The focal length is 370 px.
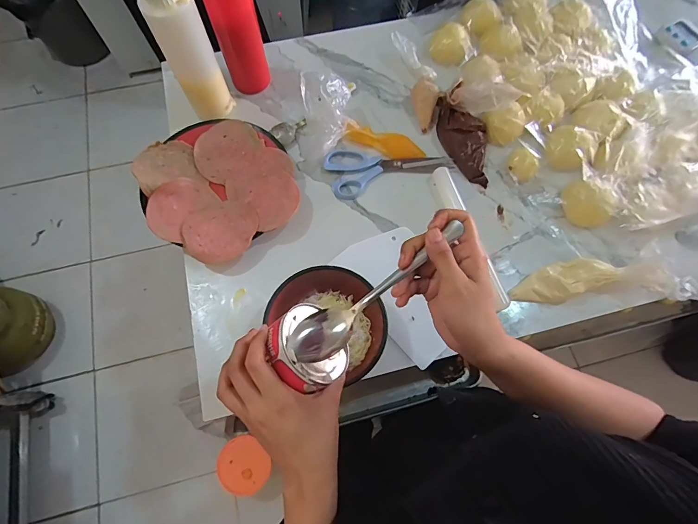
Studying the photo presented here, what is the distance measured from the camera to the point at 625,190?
0.524 m

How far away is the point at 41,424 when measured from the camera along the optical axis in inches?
47.89

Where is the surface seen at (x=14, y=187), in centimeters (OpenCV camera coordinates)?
(-135.7, -30.2, 151.5)

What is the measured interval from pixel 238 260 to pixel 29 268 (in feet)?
4.477

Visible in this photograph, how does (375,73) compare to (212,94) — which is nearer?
(212,94)

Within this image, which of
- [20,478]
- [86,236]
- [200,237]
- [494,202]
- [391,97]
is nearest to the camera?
[200,237]

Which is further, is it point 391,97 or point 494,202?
point 391,97

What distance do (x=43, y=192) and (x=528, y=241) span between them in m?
1.803

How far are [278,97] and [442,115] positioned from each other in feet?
0.908

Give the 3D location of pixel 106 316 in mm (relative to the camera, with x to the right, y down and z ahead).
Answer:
(-864, 194, 1329)

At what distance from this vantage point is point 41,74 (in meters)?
1.667

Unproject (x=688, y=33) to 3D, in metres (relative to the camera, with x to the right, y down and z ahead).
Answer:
(0.599, -0.402, 0.658)

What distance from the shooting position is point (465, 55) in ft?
2.013

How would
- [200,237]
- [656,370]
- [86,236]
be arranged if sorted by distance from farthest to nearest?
[86,236]
[656,370]
[200,237]

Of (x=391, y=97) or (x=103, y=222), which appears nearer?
(x=391, y=97)

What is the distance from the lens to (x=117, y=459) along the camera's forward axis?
1.216m

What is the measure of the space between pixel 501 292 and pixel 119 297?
4.375ft

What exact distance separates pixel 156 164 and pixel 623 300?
0.700 meters

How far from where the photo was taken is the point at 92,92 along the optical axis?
1.646 meters

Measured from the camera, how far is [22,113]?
5.313ft

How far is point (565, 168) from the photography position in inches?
22.09

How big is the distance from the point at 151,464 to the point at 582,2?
163.6cm

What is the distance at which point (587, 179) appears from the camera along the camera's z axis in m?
0.536
